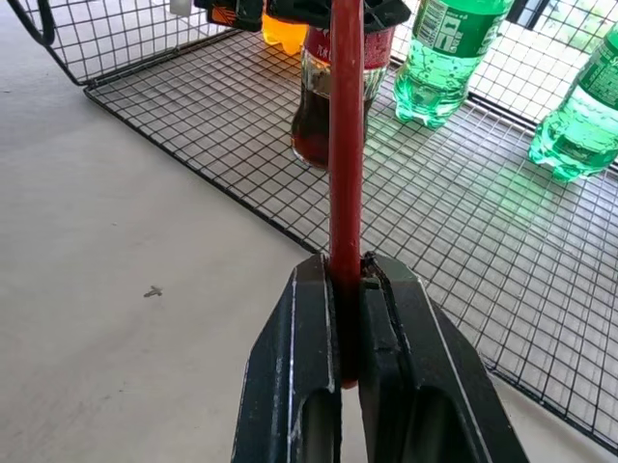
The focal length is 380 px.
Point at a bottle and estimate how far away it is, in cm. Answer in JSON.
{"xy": [454, 31], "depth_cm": 26.2}
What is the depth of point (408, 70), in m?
0.301
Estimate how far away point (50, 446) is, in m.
0.147
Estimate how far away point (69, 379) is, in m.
0.163
